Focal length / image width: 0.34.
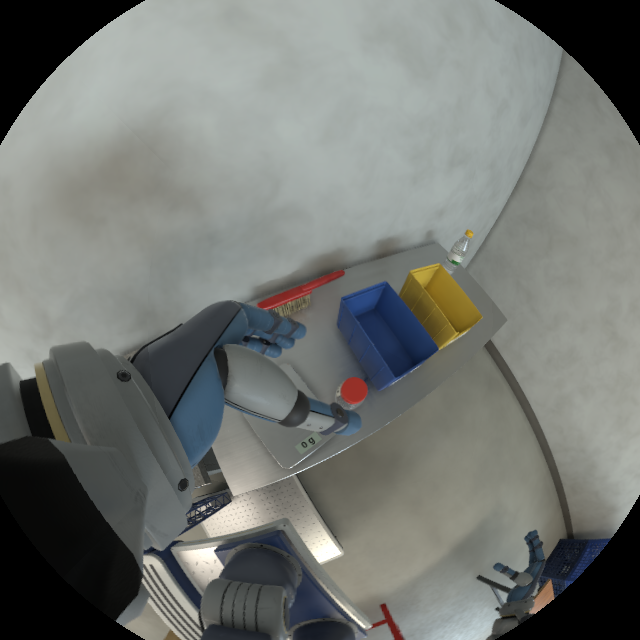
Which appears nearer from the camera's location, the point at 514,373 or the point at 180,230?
the point at 180,230

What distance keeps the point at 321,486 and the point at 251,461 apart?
85.7 cm

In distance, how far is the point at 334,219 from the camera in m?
0.572

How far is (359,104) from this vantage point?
305 mm

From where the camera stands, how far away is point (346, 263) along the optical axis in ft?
2.508

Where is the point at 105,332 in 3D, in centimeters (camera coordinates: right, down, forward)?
(-63.2, 3.7, 42.6)

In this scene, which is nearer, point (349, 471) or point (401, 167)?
point (401, 167)

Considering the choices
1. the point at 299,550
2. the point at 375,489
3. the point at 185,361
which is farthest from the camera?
the point at 375,489

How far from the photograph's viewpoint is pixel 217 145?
0.916 ft

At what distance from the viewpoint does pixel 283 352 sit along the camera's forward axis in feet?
1.906

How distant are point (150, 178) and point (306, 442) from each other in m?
0.632

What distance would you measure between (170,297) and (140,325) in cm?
14.8

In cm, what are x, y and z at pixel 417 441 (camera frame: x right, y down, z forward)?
(62.0, 77.2, 115.4)

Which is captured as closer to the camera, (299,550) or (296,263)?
(299,550)

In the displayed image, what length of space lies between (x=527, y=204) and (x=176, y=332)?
173.1 cm

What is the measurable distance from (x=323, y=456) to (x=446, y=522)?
1352 millimetres

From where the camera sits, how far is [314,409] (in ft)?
0.319

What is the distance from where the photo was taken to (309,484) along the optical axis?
100.0 cm

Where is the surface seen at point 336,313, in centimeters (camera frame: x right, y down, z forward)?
(5.0, -2.0, 66.0)

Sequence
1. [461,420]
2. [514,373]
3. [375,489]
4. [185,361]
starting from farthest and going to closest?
[514,373]
[461,420]
[375,489]
[185,361]

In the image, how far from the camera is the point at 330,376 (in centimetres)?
55.4

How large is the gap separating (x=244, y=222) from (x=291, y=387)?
470mm

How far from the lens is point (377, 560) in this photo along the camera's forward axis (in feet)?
2.323
